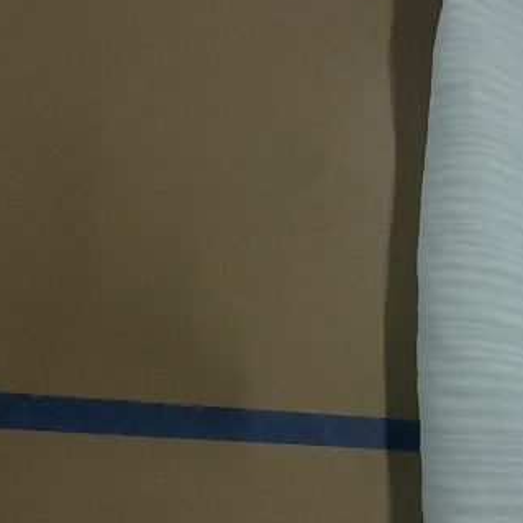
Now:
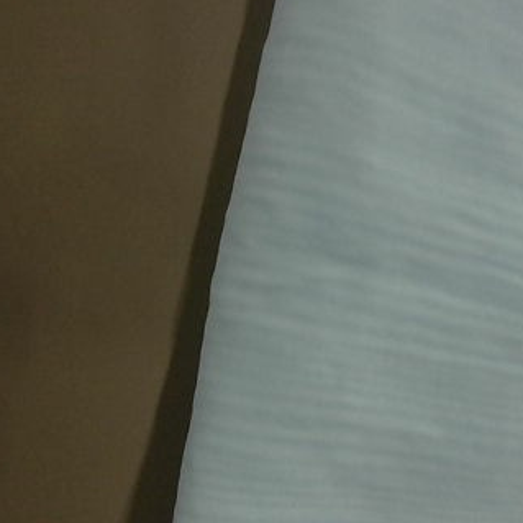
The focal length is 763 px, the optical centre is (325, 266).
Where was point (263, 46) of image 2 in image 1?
out of view
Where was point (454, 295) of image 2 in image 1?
out of view
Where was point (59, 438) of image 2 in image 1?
out of view
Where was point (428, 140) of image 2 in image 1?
out of view
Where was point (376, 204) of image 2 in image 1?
out of view
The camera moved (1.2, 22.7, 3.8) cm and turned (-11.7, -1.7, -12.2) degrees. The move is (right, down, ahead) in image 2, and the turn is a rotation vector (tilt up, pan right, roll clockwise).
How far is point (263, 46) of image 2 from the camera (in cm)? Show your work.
Match in image 1: out of view, so can't triangulate
Depth ≈ 20.9 cm
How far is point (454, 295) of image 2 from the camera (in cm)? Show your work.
Match in image 1: out of view, so can't triangulate
Depth ≈ 22.8 cm
